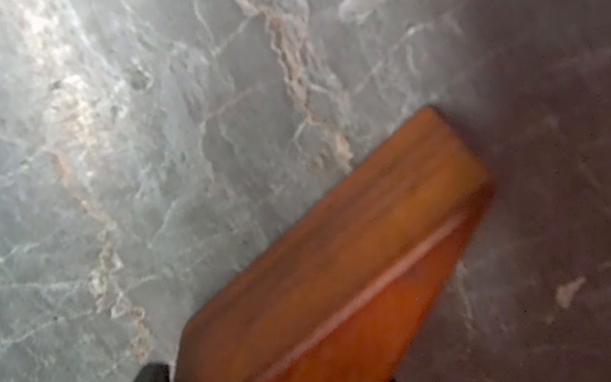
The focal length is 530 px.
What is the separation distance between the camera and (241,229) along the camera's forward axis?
106 mm

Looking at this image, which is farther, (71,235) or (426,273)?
(71,235)

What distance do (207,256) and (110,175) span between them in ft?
0.08

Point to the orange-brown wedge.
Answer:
(334, 282)

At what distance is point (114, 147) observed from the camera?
0.10 m

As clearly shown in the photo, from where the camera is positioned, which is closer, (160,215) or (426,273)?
(426,273)

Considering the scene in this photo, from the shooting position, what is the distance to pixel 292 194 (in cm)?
10.4

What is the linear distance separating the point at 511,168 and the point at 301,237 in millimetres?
42

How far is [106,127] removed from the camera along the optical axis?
95mm

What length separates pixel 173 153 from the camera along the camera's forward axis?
0.322 feet

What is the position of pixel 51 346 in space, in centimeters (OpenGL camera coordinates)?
(-5.4, -3.0, -11.4)

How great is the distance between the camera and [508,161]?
10.6 cm

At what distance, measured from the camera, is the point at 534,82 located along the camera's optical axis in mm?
99

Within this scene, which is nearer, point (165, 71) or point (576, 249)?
point (165, 71)

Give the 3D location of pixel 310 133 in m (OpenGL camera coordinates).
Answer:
(0.000, 0.010, -0.099)

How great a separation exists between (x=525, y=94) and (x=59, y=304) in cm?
9.8

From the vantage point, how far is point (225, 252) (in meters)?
0.11
